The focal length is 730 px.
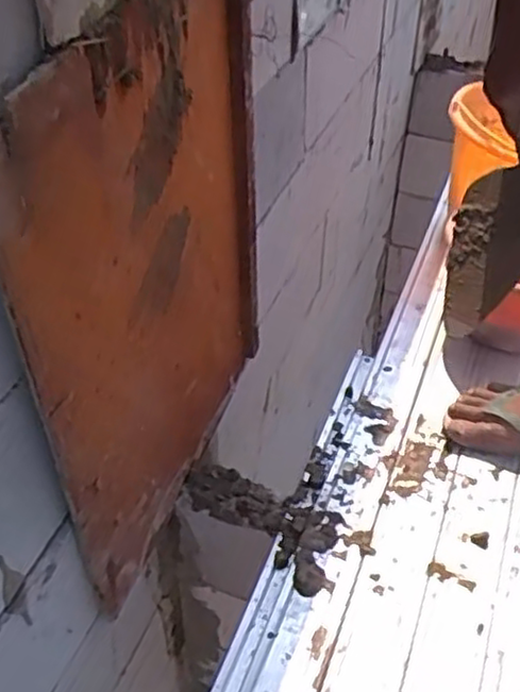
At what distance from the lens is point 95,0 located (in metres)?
0.542

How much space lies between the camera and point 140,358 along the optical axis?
0.763 metres

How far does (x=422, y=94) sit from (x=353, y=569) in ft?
4.954

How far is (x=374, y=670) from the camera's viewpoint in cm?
76.9

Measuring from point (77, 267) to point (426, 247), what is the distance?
84.4 cm

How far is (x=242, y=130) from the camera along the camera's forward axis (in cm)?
89.7

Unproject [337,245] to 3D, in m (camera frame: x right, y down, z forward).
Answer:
(0.174, -0.225, 1.634)

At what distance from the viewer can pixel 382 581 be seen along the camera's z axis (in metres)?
0.838

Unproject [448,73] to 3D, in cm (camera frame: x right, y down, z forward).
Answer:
(50.0, -72.1, 194.5)

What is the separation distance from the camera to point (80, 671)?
88.0cm

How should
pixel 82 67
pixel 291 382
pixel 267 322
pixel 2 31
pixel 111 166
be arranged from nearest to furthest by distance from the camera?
pixel 2 31 < pixel 82 67 < pixel 111 166 < pixel 267 322 < pixel 291 382

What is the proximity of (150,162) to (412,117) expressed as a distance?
1.503 metres

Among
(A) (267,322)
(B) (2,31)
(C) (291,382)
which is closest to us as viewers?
(B) (2,31)

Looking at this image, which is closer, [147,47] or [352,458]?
[147,47]

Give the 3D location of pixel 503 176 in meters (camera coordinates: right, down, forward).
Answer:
(0.211, -0.146, 0.631)

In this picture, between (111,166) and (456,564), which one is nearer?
(111,166)

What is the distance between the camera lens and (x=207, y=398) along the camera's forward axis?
3.295 ft

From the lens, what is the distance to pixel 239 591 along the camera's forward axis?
1050 millimetres

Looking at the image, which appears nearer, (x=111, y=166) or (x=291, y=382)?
(x=111, y=166)

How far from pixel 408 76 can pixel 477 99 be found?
0.742m

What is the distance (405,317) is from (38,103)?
0.789m

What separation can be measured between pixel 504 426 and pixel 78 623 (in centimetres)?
58.2

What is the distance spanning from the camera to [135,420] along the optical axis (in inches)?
31.12
